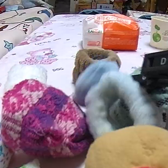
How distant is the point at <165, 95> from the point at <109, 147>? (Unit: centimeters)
9 centimeters or so.
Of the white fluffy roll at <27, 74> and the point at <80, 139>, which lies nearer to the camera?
That would be the point at <80, 139>.
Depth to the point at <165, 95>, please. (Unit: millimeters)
Somewhere near 169 millimeters.
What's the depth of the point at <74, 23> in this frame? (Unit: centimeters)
70 centimeters.
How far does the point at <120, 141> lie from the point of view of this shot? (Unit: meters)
Looks like 0.10 meters.
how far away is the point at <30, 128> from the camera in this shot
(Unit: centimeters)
It's about 14 centimeters away.
